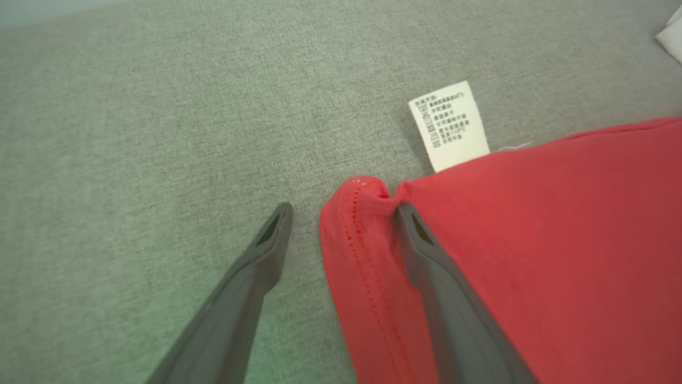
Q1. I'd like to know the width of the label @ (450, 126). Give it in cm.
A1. 2.8 centimeters wide.

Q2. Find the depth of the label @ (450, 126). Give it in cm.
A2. Approximately 10.6 centimeters.

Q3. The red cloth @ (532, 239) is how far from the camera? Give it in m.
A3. Around 0.099 meters.

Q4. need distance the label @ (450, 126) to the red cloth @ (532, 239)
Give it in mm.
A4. About 56 millimeters.

